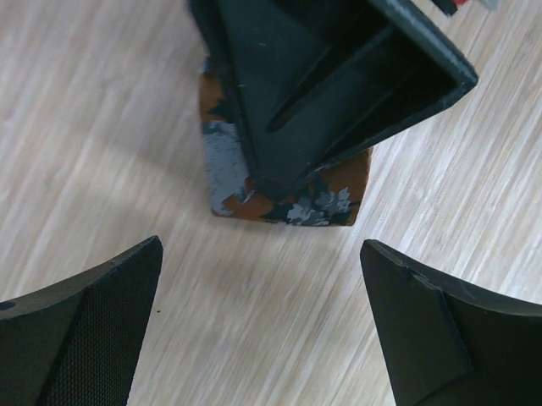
**Question:** Give me the range from the camera to pixel (243, 66).
**Answer:** Roughly 8.5 cm.

**Question:** At what distance from the camera does pixel (301, 307) appear?
**Answer:** Roughly 18.0 cm.

**Question:** Can you tell if pixel (423, 83) is more than 4 cm away from the camera?
**Answer:** Yes.

